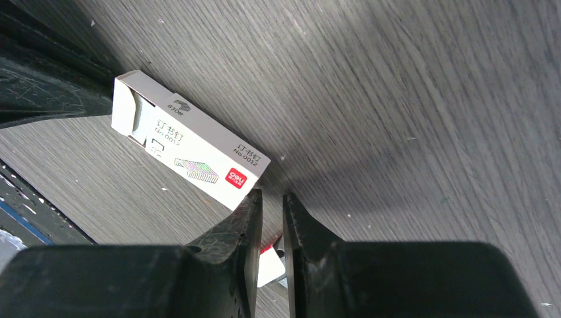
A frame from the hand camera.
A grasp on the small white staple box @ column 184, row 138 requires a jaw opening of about 3.1cm.
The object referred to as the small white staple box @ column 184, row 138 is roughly 7.4cm long.
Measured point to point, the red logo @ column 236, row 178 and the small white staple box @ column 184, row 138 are 2.9cm apart.
